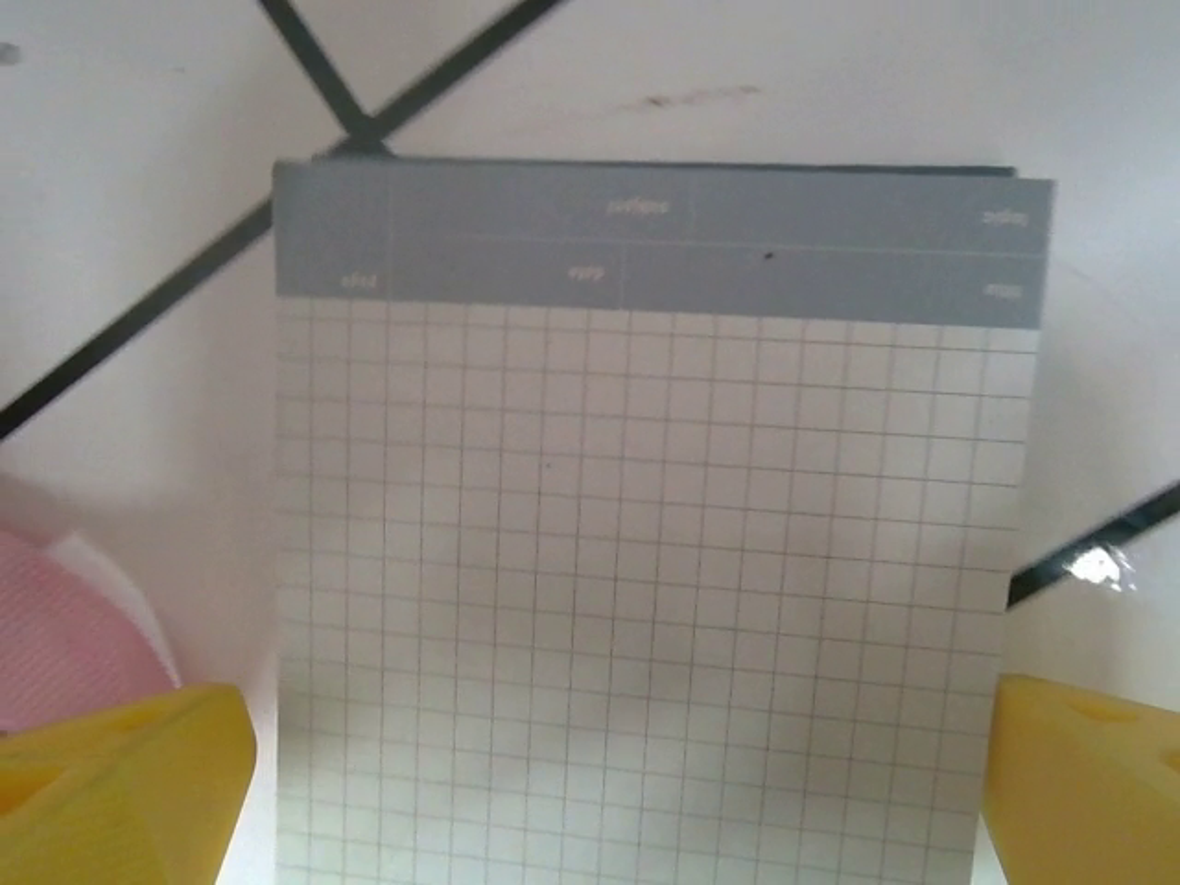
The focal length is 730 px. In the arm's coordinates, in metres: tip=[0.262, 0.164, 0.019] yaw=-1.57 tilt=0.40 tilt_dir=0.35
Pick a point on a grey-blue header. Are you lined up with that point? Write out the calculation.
Grey-blue header: at (664, 240)
Going straight down, the gripper lands at: (607, 711)
Gap right in the image ≈ 0.008 m
Gap up in the image ≈ 0.060 m
Image right, in the arm's axes = (cos(yaw), sin(yaw)) = (cos(-1.57), sin(-1.57)) = (0.001, -1.000)
Image up, in the arm's axes = (-sin(yaw), cos(yaw)) = (1.000, 0.001)
Move = gap right · image right + gap up · image up = 0.008 · (0.001, -1.000) + 0.060 · (1.000, 0.001) = (0.060, -0.008) m
New position = tip + move = (0.262, 0.164) + (0.060, -0.008) = (0.322, 0.156) m
Distance to move = √(0.060² + (-0.008)²) = 0.061 m
Lined up (within 0.02 m)? 0.061 ≥ 0.02, so no
